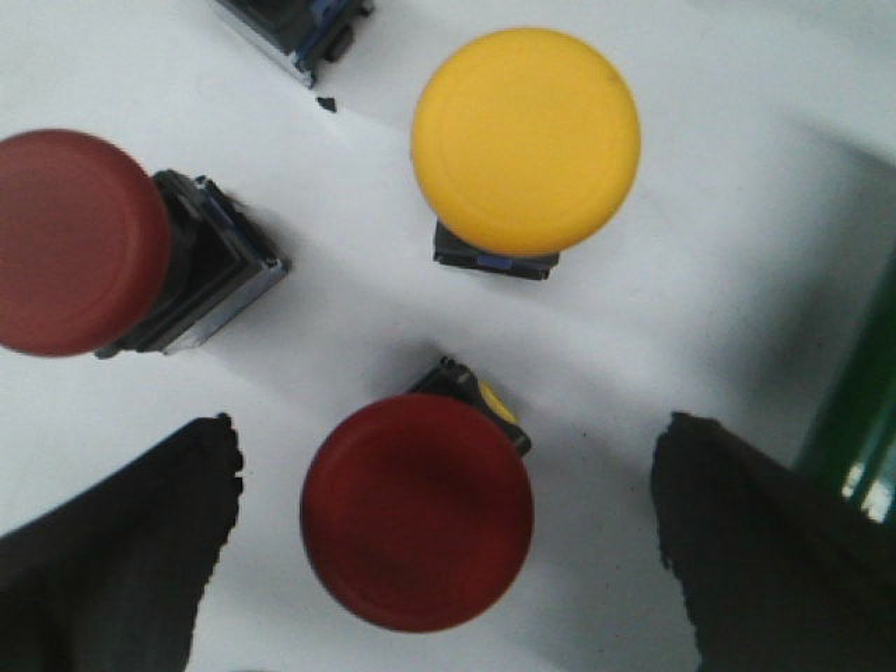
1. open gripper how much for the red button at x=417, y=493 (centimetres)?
Approximately 3.9cm
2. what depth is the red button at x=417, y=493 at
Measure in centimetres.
Approximately 11.3cm
